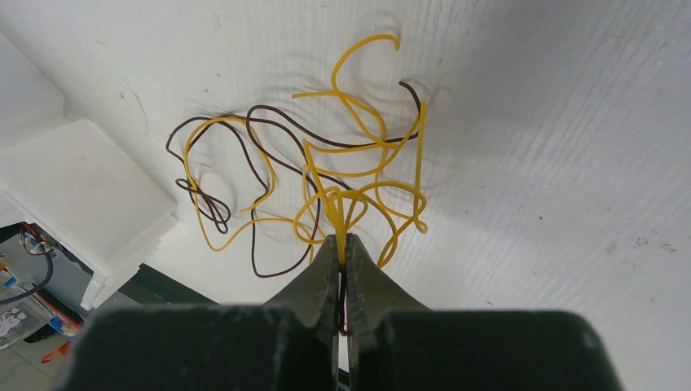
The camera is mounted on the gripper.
### what depth is point (374, 113) at
Use centimeters. Reply in plain English.
Point (374, 113) appears at a camera distance of 17.1cm.

### What is the distance between point (507, 101) and point (374, 113), measured point to point? Use centimeters. Reply in plain English.
Between point (507, 101) and point (374, 113), the distance is 6.0cm.

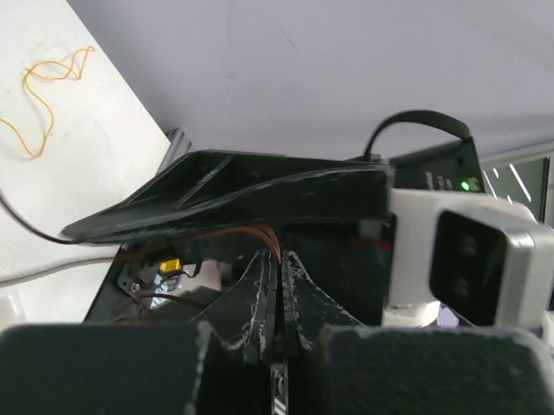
### what depth is point (340, 143) at
Use centimeters. Reply in plain English.
Point (340, 143) appears at a camera distance of 84.3cm.

### What is the distance between point (76, 44) and point (27, 86), measured point to point? Use centimeters. Reply in plain English.
Between point (76, 44) and point (27, 86), the distance is 14.8cm.

